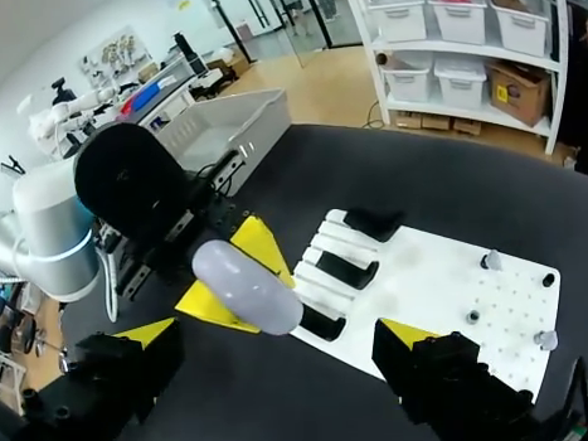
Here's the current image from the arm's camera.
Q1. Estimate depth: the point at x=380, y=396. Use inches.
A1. Around 7.4 in.

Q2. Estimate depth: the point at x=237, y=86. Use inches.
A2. Around 131.6 in.

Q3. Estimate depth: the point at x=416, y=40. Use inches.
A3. Around 42.1 in.

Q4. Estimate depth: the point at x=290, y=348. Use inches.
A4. Around 9.8 in.

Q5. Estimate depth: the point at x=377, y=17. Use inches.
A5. Around 40.6 in.

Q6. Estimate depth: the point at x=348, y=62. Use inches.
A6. Around 101.3 in.

